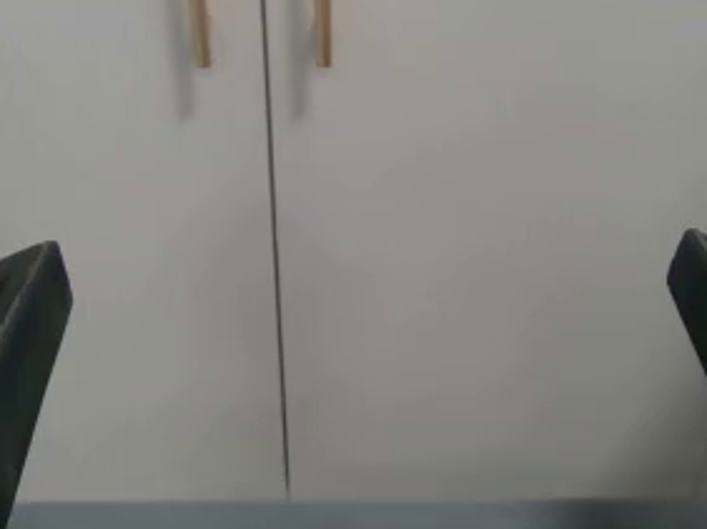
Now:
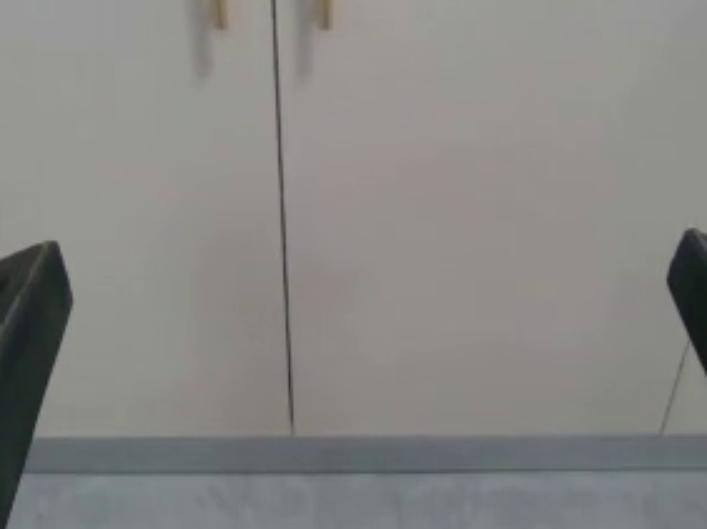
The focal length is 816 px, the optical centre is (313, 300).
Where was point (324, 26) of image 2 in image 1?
[322, 62]
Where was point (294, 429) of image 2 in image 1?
[290, 492]
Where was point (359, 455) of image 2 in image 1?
[361, 514]
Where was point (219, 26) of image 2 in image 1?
[202, 64]
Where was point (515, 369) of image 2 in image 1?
[533, 429]
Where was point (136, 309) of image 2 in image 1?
[115, 368]
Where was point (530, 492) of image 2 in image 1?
out of view
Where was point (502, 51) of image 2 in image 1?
[525, 89]
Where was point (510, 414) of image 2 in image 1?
[526, 476]
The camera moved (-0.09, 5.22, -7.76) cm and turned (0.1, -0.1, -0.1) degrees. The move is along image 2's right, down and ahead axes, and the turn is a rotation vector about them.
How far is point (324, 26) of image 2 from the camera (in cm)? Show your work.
In image 1: (322, 62)
Lens distortion: small
Without the rotation = (322, 62) rotated by (-0.1, 0.1, 0.1) degrees = (324, 64)
Parallax in y = 64 − 26 = 38 px
Pixels from centre = 64 − 300 = -236 px
Depth = (focal length × move down − pixels from centre × move ahead) / parallax = (816 × 5.22 − (-236) × (-7.76)) / 38 = (4259.52 − 1831.36) / 38 = 2428.16 / 38 = 63.9 cm
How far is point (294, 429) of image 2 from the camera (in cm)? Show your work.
In image 1: (290, 492)
Lens distortion: small
Without the rotation = (290, 492) rotated by (-0.1, 0.1, 0.1) degrees = (291, 493)
Parallax in y = 493 − 429 = 64 px
Pixels from centre = 493 − 300 = 193 px
Depth = (focal length × move down − pixels from centre × move ahead) / parallax = (816 × 5.22 − 193 × (-7.76)) / 64 = (4259.52 − (-1497.68)) / 64 = 5757.2 / 64 = 90.0 cm
